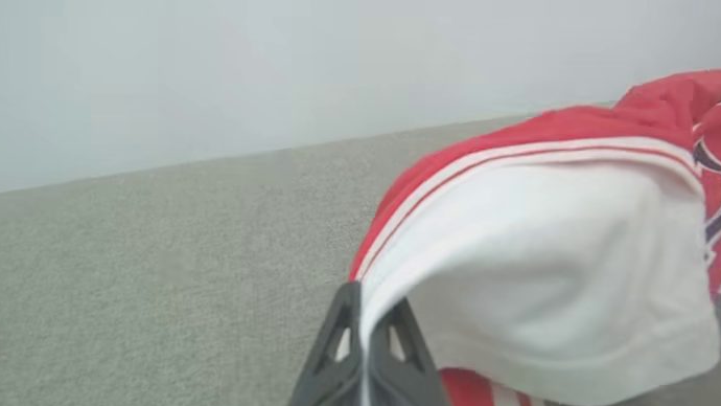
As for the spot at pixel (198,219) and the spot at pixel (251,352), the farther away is the spot at pixel (198,219).
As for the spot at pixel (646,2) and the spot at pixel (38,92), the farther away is the spot at pixel (646,2).
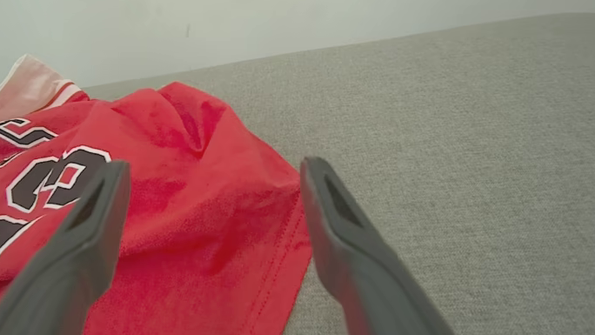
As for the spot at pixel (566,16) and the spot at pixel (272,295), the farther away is the spot at pixel (566,16).
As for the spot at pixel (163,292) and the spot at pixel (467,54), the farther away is the spot at pixel (467,54).
